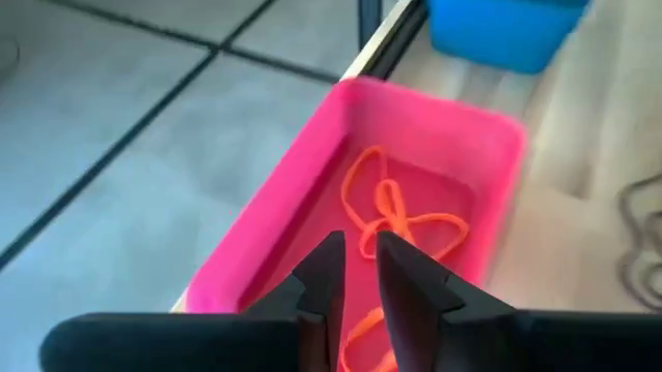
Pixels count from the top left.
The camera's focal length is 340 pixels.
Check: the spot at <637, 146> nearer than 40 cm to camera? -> yep
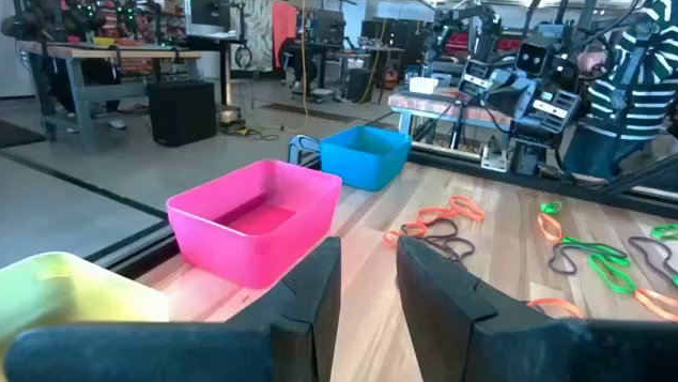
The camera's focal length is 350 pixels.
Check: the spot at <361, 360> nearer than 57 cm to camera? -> yep
